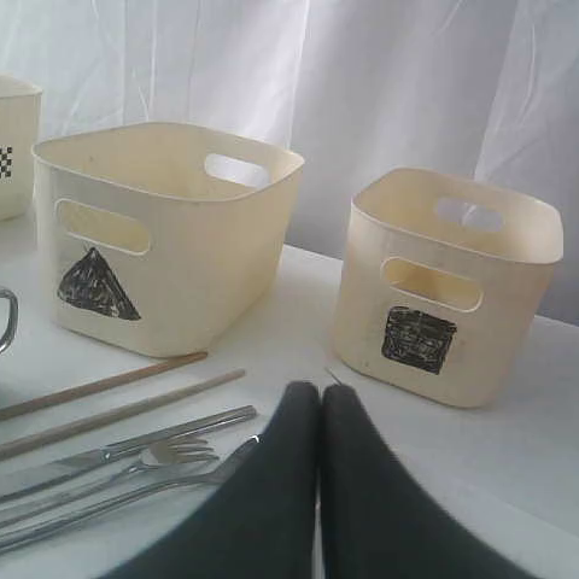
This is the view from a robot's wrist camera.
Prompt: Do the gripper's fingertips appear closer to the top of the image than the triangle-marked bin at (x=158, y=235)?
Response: No.

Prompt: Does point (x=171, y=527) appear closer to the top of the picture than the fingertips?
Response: No.

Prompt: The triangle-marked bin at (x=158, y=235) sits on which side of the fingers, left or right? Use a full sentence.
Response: With respect to the fingers, the triangle-marked bin is located on the left.

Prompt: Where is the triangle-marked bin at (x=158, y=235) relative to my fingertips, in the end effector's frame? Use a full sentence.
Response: Move 12.1 cm to the left, 6.4 cm down and 33.2 cm forward.

